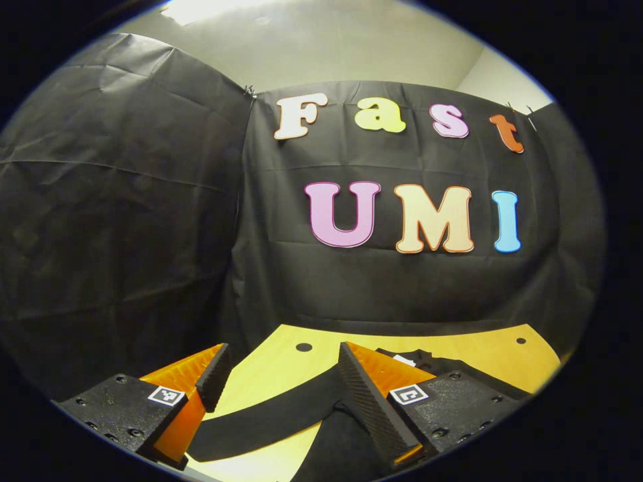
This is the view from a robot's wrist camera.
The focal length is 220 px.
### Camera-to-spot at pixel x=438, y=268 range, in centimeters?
77.2 cm

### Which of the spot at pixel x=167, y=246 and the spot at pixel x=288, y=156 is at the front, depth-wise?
The spot at pixel x=167, y=246

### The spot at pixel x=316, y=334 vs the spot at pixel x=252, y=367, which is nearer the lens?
The spot at pixel x=252, y=367

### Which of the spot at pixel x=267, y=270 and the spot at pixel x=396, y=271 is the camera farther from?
The spot at pixel x=267, y=270

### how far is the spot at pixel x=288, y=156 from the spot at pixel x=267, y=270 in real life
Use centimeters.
61.6 cm

